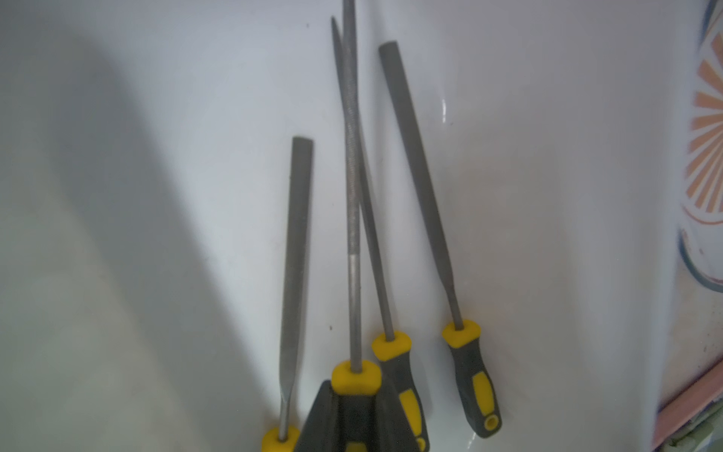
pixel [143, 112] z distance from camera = 8 cm.
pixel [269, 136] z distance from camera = 9 cm.
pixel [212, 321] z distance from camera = 10 cm.
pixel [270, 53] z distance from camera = 8 cm.
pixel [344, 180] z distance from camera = 10 cm.
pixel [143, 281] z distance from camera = 9 cm.
